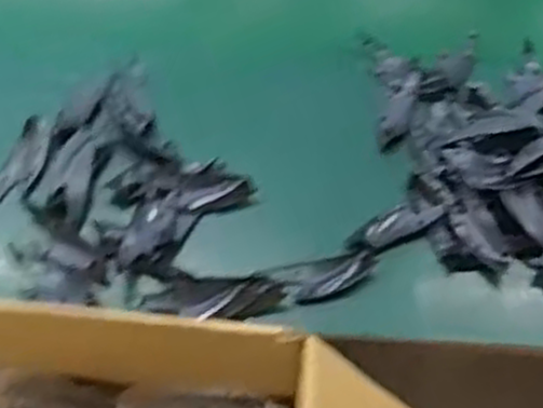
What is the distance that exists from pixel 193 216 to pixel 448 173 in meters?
0.234

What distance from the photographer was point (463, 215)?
0.737 m

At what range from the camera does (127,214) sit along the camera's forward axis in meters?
0.765

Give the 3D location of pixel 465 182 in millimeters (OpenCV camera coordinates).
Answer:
(175, -19, 751)

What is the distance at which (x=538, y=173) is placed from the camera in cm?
73.9

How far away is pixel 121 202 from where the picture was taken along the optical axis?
2.527ft

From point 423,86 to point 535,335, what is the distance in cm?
25.3

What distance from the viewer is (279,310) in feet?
2.345

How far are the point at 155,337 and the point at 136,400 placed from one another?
0.099 m

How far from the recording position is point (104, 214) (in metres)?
0.759

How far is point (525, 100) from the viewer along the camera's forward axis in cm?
80.0

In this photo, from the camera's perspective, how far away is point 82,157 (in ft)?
2.557

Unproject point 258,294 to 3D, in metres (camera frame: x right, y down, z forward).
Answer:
(-0.010, 0.073, 0.712)

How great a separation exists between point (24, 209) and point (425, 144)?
0.366m

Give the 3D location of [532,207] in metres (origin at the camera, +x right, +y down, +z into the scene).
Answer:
(0.227, 0.003, 0.724)

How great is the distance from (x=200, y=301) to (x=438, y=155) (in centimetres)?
25.7

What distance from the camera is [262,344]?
59.9 centimetres

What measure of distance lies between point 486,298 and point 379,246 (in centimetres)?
10.3
